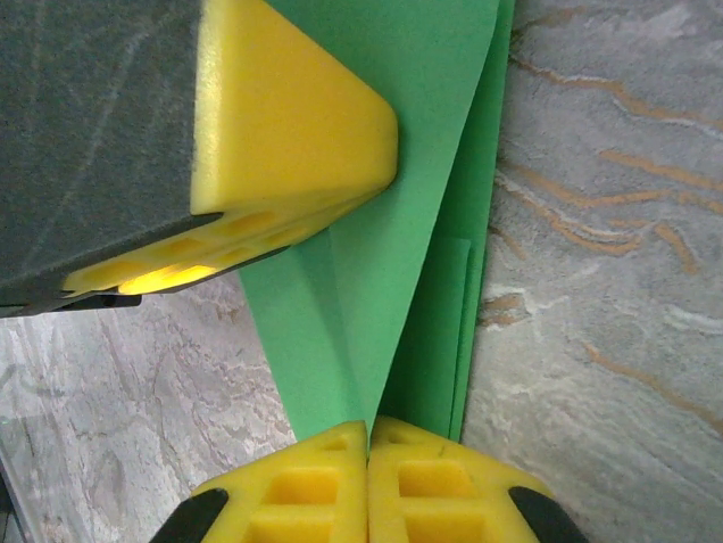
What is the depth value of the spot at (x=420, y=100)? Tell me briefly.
Looks like 8.6 centimeters.
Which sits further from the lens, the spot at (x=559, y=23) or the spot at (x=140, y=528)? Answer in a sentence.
I think the spot at (x=140, y=528).
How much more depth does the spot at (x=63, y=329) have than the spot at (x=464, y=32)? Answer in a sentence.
The spot at (x=63, y=329) is farther by 15.5 centimeters.
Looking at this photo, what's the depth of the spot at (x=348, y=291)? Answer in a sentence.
That's 9.7 centimeters.
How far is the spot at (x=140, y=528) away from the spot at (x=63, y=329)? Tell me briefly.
12.2 centimeters or so.
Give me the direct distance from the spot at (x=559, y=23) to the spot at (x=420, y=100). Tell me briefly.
~2.7 centimeters
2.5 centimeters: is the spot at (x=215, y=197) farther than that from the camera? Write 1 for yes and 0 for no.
1
